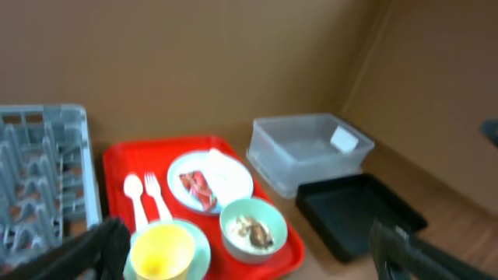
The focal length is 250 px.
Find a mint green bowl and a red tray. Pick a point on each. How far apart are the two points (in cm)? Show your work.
Mint green bowl: pixel (253, 207), depth ≈ 48.7 cm
Red tray: pixel (138, 158), depth ≈ 56.9 cm
Gap across the image ≈ 27.2 cm
Depth gap = 56.9 − 48.7 = 8.2 cm
Total distance = √(gap across the image² + depth gap²) = √(27.2² + 8.2²) = 28.4 cm
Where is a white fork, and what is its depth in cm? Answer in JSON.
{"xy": [152, 187], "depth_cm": 50.0}
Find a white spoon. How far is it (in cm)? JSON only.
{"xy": [134, 187], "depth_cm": 48.5}
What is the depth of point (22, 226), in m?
0.367
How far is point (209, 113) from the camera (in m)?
0.737
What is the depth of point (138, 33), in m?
0.526
